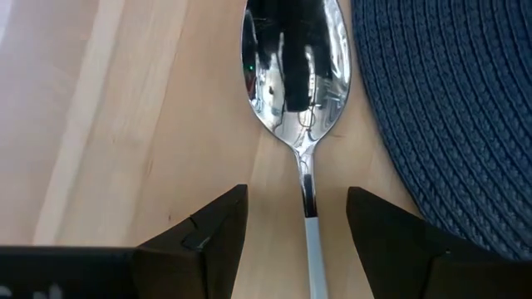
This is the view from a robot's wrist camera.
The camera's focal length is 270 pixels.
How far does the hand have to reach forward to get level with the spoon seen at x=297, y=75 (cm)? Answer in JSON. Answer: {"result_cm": 1.8}
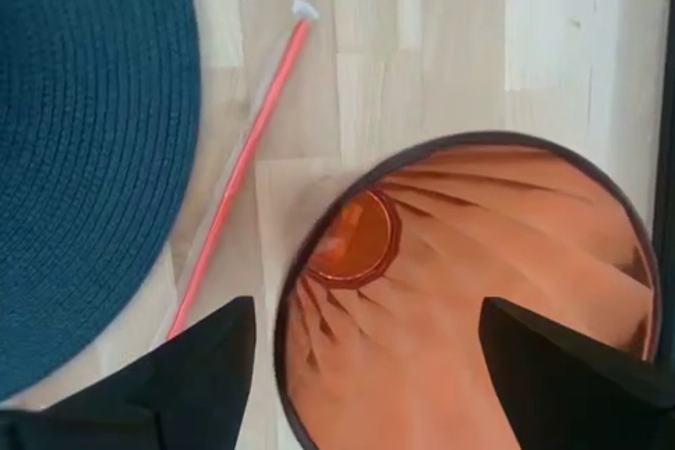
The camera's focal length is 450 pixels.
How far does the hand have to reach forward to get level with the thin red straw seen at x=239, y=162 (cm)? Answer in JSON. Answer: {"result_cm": 14.7}
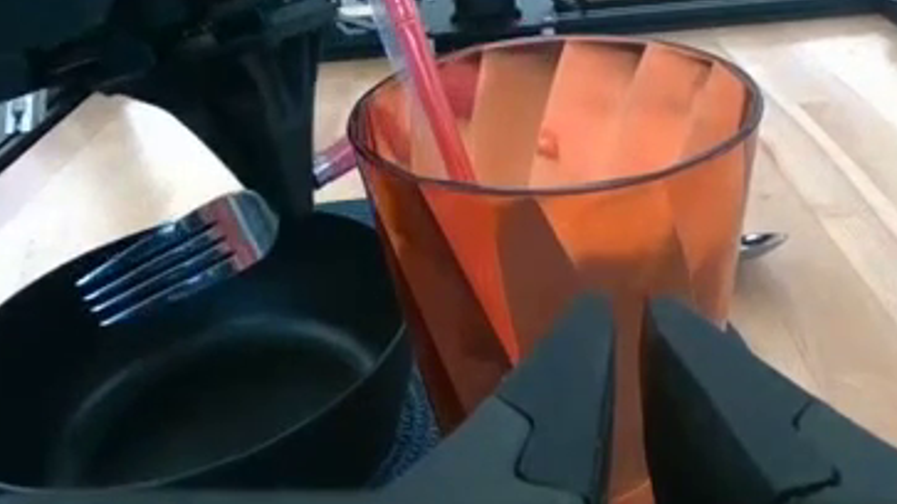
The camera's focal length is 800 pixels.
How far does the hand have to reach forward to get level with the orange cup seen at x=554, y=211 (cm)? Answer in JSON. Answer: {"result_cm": 3.3}
